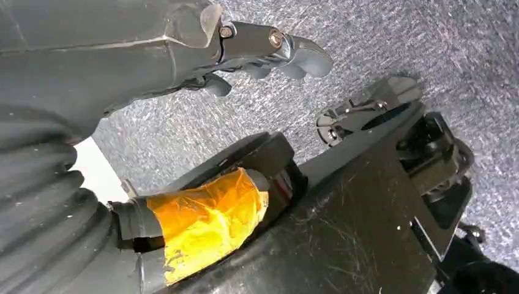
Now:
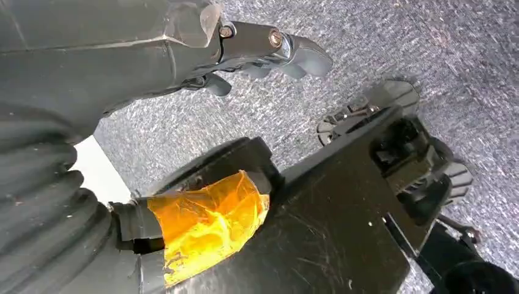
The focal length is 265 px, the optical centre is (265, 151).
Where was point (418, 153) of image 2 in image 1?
[443, 154]
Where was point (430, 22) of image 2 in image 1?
[438, 17]
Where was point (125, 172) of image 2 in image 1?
[116, 161]
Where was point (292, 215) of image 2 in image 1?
[322, 219]
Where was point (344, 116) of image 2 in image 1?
[346, 111]
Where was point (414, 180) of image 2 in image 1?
[441, 182]
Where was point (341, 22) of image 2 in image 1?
[346, 14]
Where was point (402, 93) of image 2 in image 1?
[405, 89]
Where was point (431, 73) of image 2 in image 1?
[436, 69]
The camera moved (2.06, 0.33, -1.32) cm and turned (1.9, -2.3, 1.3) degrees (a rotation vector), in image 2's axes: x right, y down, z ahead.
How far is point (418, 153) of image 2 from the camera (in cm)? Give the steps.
In image 1: (443, 154)
Lens distortion: small
Without the rotation = (443, 154) rotated by (-1.9, 2.3, -1.3) degrees = (459, 159)
Disparity in x = 459 − 418 = 41 px
Pixels from centre = 459 − 265 = 194 px
Depth = (focal length × move right − pixels from centre × move ahead) ÷ disparity = (265 × 2.06 − 194 × (-1.32)) ÷ 41 = (545.9 − (-256.08)) ÷ 41 = 801.98 ÷ 41 = 19.6 cm
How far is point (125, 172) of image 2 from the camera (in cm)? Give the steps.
In image 1: (116, 161)
Lens distortion: small
Without the rotation = (116, 161) rotated by (-1.9, 2.3, -1.3) degrees = (130, 173)
Disparity in x = 130 − 125 = 5 px, too small to triangulate
Depth by eye ≈ 105.1 cm
